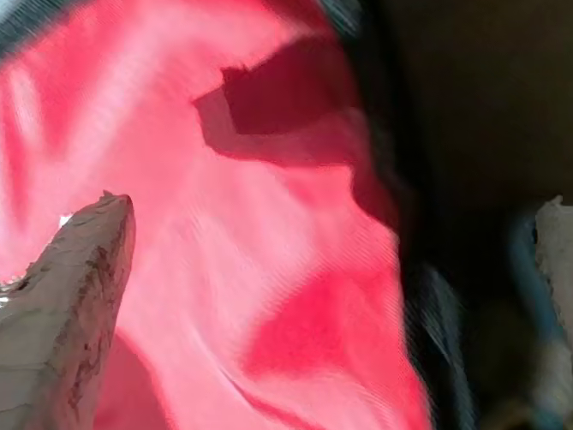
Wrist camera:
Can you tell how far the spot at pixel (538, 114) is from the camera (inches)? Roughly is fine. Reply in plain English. From the viewpoint of this photo, the spot at pixel (538, 114) is 8 in away.
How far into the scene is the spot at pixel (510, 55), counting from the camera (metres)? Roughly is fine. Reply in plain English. Relative to the camera, the spot at pixel (510, 55) sits at a depth of 0.19 m.
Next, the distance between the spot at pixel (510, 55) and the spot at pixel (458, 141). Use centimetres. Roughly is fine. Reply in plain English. The straight-line distance between the spot at pixel (510, 55) and the spot at pixel (458, 141) is 4 cm.
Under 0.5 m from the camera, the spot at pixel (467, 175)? yes
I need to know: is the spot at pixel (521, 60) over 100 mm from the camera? yes
